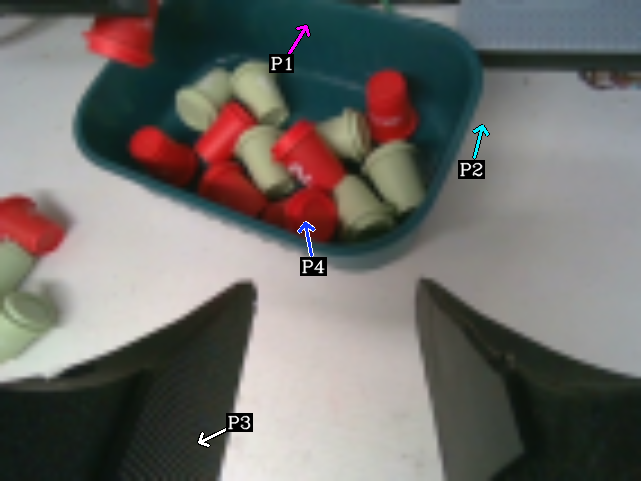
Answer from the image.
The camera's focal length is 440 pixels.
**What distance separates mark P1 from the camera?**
Depth: 30.9cm.

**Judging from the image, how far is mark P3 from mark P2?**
It comes to 28.1cm.

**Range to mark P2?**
It's about 30.4cm away.

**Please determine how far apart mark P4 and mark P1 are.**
I'd say 15.1cm.

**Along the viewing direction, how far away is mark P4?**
Close to 25.5cm.

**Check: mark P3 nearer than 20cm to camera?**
Yes

